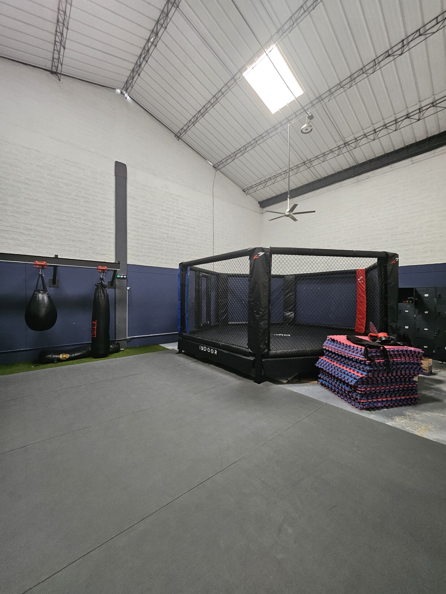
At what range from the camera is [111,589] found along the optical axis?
92cm

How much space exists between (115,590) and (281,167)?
8.32 m

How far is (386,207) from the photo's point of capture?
6109mm

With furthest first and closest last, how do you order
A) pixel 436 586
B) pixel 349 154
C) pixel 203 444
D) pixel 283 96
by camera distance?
pixel 349 154
pixel 283 96
pixel 203 444
pixel 436 586

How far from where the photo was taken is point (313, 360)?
334 cm

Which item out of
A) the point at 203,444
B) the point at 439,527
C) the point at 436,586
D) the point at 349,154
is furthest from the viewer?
the point at 349,154

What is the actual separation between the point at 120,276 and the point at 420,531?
572cm

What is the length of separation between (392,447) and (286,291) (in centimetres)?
518

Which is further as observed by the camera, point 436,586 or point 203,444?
point 203,444

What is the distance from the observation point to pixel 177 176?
6.71 meters

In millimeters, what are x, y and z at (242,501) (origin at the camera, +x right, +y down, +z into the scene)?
(108, 1142, 1331)

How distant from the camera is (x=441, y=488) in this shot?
4.72 feet

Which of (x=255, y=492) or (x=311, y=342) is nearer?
(x=255, y=492)

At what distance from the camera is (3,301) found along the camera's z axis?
423 centimetres

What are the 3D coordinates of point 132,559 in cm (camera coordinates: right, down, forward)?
(-39, 114, 103)

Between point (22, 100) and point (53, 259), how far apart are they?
3.13 metres

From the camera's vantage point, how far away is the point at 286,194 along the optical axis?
8.23 metres

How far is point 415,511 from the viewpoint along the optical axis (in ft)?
4.19

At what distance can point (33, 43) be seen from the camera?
435cm

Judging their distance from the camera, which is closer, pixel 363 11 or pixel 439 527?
pixel 439 527

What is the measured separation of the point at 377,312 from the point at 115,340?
5336mm

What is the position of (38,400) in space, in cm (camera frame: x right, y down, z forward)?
(-203, 115, 263)

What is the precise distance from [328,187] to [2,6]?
7.66m
